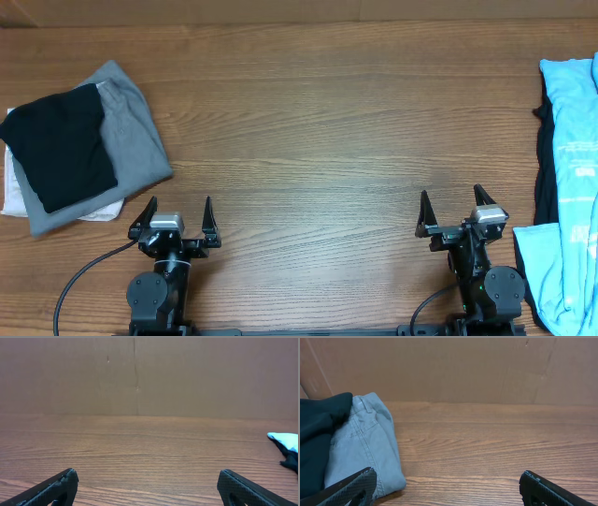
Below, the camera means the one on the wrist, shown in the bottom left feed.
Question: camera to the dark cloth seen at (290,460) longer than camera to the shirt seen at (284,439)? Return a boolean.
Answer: false

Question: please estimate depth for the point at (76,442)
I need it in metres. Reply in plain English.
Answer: The camera is separated from the point at (76,442) by 0.472 m.

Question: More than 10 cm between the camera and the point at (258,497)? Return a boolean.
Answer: false

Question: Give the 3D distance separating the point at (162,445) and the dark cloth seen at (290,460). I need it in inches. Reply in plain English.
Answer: The estimated distance from the dark cloth seen at (290,460) to the point at (162,445) is 12.3 in.

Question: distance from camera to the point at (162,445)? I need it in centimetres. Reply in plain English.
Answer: From the lens, the point at (162,445) is about 44.9 cm away.

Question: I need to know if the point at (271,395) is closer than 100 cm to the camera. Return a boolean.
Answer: true

